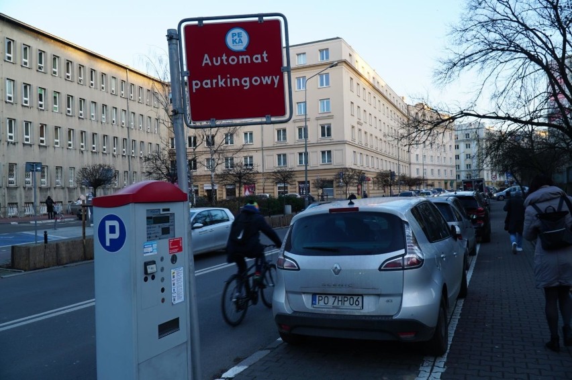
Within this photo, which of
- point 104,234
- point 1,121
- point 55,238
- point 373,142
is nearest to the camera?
point 104,234

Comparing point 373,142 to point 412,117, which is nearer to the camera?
point 412,117

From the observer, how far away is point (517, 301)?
780 centimetres

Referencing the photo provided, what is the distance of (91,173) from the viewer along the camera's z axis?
1548 inches

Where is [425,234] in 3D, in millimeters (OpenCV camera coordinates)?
(1518, 481, 5473)

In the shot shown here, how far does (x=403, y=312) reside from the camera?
470 cm

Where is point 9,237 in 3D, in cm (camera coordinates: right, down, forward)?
(-1284, 221, 2339)

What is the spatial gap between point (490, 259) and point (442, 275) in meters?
8.74

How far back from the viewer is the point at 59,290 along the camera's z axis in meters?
10.3

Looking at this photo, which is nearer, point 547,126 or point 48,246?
point 48,246

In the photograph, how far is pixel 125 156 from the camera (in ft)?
191

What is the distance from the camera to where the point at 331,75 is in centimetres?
6181

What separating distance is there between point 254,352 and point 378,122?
244 ft

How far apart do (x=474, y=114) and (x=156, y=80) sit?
2089 cm

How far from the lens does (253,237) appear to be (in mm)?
7516

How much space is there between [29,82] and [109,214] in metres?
47.7

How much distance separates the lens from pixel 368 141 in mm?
71312

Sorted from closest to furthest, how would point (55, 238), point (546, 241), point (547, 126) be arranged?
1. point (546, 241)
2. point (547, 126)
3. point (55, 238)

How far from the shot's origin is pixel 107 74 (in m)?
55.2

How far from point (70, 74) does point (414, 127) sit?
4176 cm

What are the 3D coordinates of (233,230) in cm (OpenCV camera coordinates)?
(-78, 61, 750)

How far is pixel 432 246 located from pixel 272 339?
2.33m

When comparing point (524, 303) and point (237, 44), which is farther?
point (524, 303)
